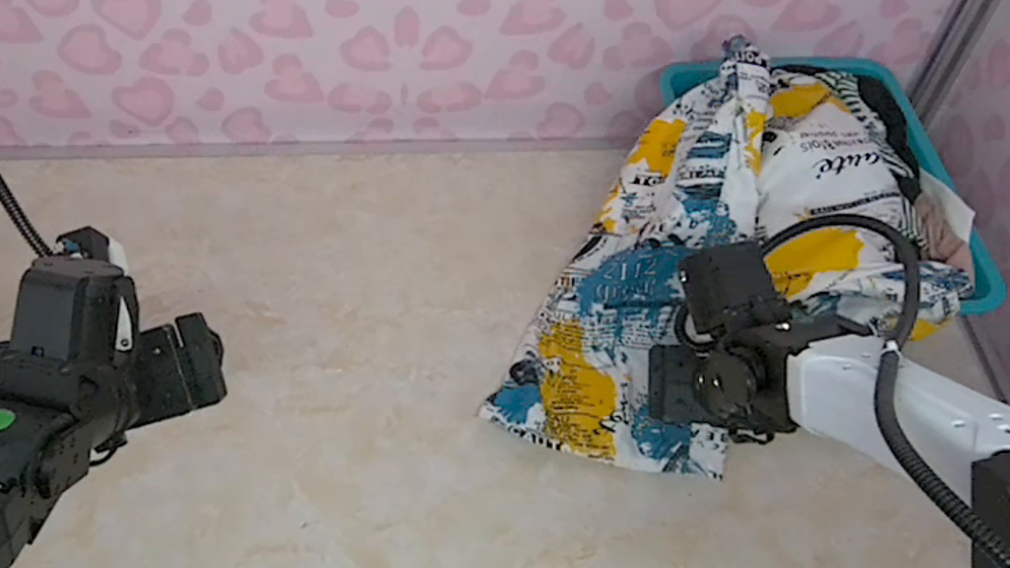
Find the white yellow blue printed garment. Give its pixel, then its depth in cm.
(742, 155), 95.5 cm
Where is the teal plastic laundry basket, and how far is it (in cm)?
(674, 82), 115.9 cm
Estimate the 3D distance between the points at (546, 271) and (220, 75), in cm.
43.0
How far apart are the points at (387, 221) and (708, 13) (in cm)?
41.8
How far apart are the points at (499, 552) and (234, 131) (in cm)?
59.2
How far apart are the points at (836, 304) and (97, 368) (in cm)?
67.0
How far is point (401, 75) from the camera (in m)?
1.188
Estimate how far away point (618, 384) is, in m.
0.991
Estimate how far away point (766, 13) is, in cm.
112.8
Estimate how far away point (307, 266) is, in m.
1.123
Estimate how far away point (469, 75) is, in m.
1.189
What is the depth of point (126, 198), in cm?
120.7
